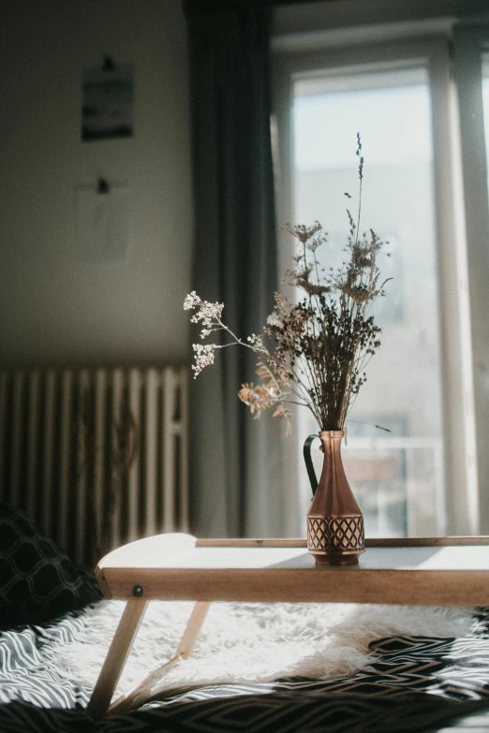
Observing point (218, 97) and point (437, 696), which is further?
point (218, 97)

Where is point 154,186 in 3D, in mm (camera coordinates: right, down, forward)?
(-345, -687, 2676)

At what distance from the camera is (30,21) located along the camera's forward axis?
282 cm

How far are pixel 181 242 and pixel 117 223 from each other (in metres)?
0.26

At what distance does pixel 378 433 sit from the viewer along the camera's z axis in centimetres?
263

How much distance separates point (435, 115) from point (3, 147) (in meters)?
1.68

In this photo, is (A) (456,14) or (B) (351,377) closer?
(B) (351,377)

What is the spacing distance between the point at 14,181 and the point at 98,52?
61 centimetres

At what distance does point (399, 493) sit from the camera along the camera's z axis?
8.41ft

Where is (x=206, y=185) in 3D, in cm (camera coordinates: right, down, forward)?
(-14, -65, 251)

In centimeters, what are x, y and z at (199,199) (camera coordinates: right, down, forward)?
(-16, -60, 251)

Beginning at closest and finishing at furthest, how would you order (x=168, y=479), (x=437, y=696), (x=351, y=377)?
1. (x=437, y=696)
2. (x=351, y=377)
3. (x=168, y=479)

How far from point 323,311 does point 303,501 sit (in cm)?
143

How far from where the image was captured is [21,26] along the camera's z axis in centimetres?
282

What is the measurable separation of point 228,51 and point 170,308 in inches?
37.5

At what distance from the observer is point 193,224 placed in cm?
253

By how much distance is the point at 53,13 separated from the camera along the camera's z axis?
281 centimetres

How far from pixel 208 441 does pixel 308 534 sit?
3.97ft

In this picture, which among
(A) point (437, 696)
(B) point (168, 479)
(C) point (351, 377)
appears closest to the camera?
(A) point (437, 696)

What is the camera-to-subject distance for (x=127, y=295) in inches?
104

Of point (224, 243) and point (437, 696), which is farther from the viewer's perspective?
point (224, 243)

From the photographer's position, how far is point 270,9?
2541 mm

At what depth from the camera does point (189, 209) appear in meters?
2.64
